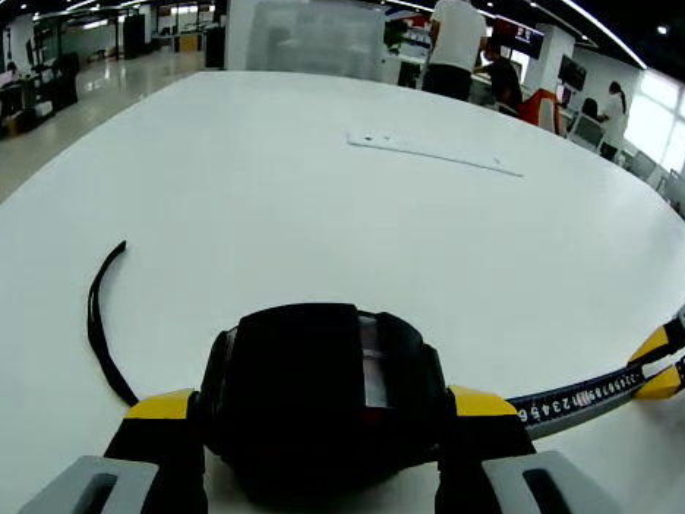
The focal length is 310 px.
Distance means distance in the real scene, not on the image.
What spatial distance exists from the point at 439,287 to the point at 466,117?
614 millimetres

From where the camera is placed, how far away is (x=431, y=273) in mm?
230

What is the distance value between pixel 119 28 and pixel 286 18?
18.538ft

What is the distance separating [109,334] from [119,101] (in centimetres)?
404.6

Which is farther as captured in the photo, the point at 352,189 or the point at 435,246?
the point at 352,189

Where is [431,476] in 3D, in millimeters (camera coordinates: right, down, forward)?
(44, 109, 121)

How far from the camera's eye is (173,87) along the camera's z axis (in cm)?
57.6

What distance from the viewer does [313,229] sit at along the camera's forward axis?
0.25 meters

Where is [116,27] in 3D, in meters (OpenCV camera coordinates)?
(-4.076, -4.067, 3.246)

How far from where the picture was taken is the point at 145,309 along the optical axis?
0.17 m

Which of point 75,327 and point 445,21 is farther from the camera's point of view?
point 445,21

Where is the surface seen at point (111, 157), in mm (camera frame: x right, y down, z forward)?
(-295, -123, 301)

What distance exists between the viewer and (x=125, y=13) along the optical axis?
3.23m

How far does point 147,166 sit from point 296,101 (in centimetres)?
33.5

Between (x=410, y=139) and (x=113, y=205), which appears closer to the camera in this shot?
(x=113, y=205)

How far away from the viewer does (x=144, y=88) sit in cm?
299.0

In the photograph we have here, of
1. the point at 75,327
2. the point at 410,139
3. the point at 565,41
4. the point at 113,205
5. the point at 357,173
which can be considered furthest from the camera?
the point at 565,41

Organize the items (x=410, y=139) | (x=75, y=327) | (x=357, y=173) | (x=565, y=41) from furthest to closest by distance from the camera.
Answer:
(x=565, y=41) > (x=410, y=139) > (x=357, y=173) > (x=75, y=327)

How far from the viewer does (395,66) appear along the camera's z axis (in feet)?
12.03

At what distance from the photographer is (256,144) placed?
358 millimetres

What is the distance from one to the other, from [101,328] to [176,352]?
2.18 inches

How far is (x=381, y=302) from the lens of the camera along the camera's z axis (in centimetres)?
20.2

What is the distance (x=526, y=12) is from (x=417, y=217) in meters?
7.05
